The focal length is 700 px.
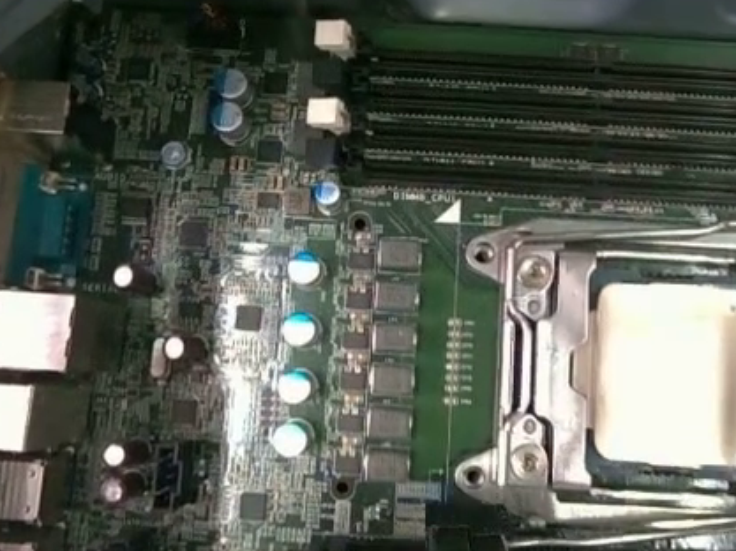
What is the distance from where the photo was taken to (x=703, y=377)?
165 millimetres

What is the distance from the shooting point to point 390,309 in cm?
17.6

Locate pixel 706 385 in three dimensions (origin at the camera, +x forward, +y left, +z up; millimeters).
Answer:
(165, -83, -27)

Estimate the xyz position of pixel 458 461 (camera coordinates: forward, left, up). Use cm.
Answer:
(17.4, -2.3, -4.7)

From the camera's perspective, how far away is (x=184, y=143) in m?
0.190

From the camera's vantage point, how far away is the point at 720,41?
186mm

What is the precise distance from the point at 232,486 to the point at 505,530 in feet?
0.225

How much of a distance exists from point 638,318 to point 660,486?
42 millimetres

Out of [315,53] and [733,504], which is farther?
[315,53]

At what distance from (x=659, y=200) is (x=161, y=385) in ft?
0.452

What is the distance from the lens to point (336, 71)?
170 millimetres

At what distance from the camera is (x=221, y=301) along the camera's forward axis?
18.5 cm

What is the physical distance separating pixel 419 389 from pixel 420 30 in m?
0.097

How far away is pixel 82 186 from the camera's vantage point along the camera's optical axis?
190mm

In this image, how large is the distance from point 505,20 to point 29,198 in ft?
0.437

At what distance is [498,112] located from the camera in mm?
183

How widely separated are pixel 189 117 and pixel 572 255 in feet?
0.355

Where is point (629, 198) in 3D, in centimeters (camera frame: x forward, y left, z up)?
(17.9, -6.9, 2.0)

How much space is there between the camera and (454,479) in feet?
0.571
